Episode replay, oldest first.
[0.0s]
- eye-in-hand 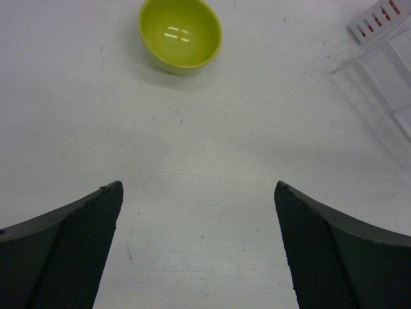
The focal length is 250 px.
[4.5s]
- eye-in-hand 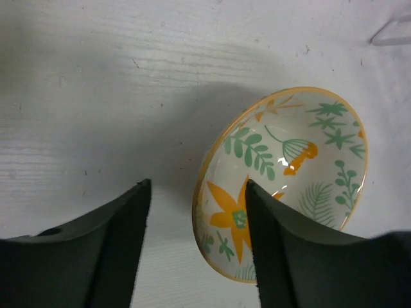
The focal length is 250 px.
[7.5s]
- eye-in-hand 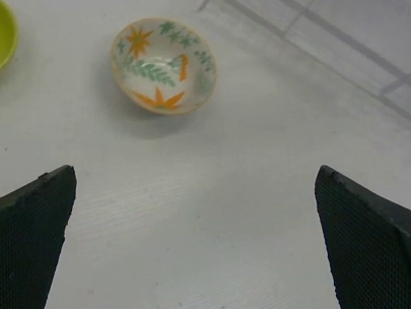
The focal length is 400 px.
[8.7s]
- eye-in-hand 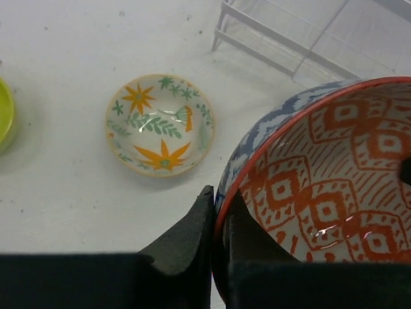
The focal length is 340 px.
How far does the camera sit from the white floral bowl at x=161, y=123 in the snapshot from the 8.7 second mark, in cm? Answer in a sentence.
From the lens, the white floral bowl at x=161, y=123 in the snapshot from the 8.7 second mark is about 43.9 centimetres away.
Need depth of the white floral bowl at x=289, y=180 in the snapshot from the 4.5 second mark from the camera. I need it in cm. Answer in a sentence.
In camera coordinates, the white floral bowl at x=289, y=180 in the snapshot from the 4.5 second mark has a depth of 19.1 centimetres.
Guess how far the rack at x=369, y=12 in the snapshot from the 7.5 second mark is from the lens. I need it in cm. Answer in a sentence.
The z-distance from the camera to the rack at x=369, y=12 in the snapshot from the 7.5 second mark is 66.8 centimetres.
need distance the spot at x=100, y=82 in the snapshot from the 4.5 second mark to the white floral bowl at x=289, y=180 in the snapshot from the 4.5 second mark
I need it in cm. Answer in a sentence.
The 3D distance between the spot at x=100, y=82 in the snapshot from the 4.5 second mark and the white floral bowl at x=289, y=180 in the snapshot from the 4.5 second mark comes to 14.5 centimetres.
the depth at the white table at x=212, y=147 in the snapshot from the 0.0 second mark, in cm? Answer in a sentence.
Looking through the camera, the white table at x=212, y=147 in the snapshot from the 0.0 second mark is about 37.0 centimetres away.
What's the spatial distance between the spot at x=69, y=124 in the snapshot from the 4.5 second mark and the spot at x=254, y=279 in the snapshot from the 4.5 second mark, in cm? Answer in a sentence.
The 3D distance between the spot at x=69, y=124 in the snapshot from the 4.5 second mark and the spot at x=254, y=279 in the snapshot from the 4.5 second mark comes to 13.9 centimetres.
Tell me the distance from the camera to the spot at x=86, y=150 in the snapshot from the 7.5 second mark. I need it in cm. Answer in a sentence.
The scene depth at the spot at x=86, y=150 in the snapshot from the 7.5 second mark is 43.2 centimetres.
